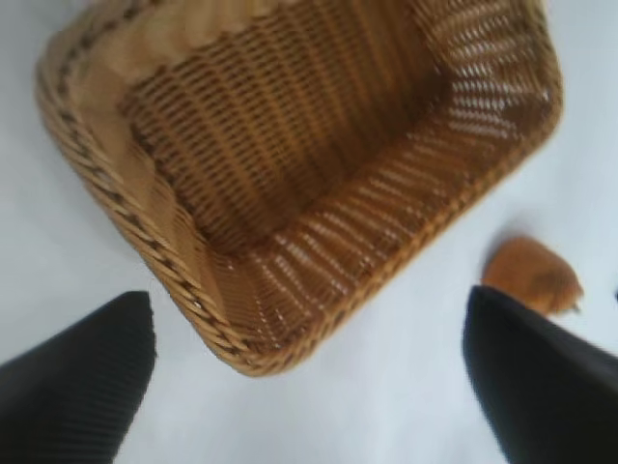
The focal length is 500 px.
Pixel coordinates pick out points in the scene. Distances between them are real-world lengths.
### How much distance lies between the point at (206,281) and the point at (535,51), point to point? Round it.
Best guess: 25 cm.

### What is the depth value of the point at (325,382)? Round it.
Approximately 40 cm.

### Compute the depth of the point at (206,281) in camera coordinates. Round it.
Looks like 26 cm.

